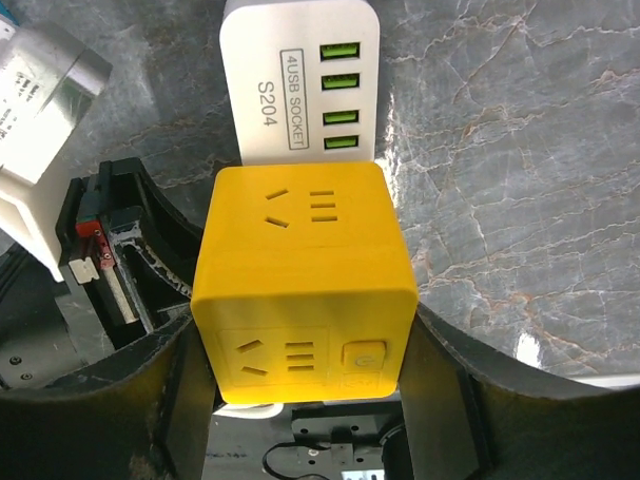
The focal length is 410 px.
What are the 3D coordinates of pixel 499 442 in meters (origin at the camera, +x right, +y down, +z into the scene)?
(0.027, 0.031, 0.062)

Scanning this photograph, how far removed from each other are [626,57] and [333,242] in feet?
0.623

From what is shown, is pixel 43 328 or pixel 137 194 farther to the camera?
pixel 137 194

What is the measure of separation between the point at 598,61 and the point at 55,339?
0.887 feet

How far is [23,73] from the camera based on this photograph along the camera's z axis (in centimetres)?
11.1

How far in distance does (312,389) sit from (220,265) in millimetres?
51

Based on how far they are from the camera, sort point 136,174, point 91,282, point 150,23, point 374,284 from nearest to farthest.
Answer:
point 374,284 → point 91,282 → point 136,174 → point 150,23

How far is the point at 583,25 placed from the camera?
19.5 centimetres

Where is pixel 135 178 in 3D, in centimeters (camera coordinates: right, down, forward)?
(-8.0, -2.7, 17.8)

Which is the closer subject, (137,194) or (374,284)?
(374,284)

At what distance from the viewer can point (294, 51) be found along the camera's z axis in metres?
0.128

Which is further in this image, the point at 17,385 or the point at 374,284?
the point at 17,385

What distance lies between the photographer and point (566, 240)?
248 mm

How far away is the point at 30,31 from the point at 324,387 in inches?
5.22

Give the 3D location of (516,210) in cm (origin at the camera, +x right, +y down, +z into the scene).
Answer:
(11.4, -1.7, 24.1)

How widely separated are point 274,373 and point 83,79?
10.2 centimetres

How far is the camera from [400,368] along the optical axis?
128 millimetres

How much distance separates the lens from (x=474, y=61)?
203mm

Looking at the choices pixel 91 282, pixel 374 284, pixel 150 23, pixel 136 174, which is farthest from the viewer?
pixel 150 23

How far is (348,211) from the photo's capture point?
12.5 cm

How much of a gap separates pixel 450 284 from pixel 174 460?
0.211 meters

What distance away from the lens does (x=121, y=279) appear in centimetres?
14.3

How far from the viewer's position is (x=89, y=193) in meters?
0.160
